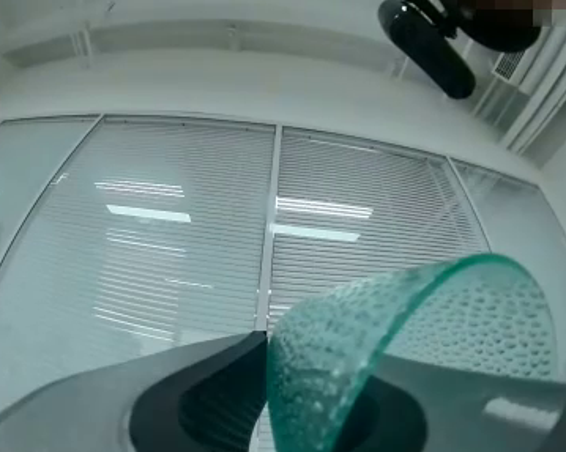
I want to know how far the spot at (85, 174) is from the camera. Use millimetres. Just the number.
926

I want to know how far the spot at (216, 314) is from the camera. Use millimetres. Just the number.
706

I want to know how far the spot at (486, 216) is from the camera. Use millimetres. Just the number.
1146

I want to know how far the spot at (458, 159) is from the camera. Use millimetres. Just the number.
1374

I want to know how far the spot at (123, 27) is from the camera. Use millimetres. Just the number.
1606

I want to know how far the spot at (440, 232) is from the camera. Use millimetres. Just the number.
1028

